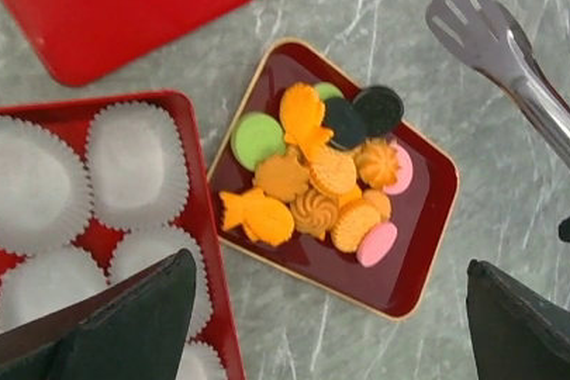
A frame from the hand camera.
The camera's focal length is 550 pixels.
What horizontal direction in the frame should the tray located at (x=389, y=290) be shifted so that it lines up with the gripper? left
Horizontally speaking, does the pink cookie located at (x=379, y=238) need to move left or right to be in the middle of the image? left
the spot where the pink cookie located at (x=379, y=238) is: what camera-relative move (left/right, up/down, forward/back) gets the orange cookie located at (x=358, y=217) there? right 1.9 centimetres, then down 1.9 centimetres, then forward 2.2 centimetres
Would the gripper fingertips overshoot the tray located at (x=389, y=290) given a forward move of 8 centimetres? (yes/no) no
